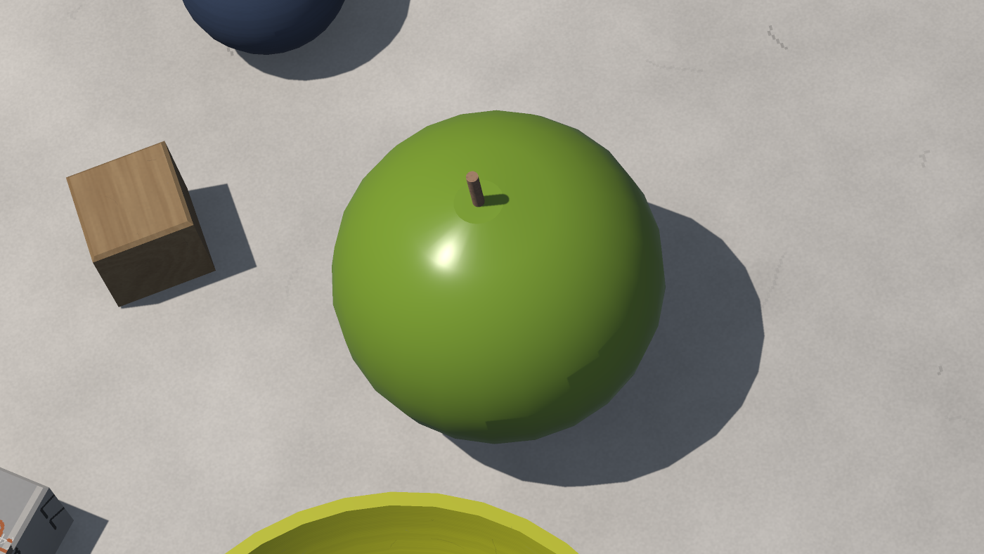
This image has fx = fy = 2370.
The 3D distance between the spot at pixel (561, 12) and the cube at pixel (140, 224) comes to 0.118 meters.
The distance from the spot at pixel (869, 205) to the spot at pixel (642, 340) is 0.079 meters.
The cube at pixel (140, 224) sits 0.537 meters from the camera.
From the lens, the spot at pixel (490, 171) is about 0.484 meters away.
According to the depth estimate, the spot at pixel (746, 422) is 0.523 meters from the camera.
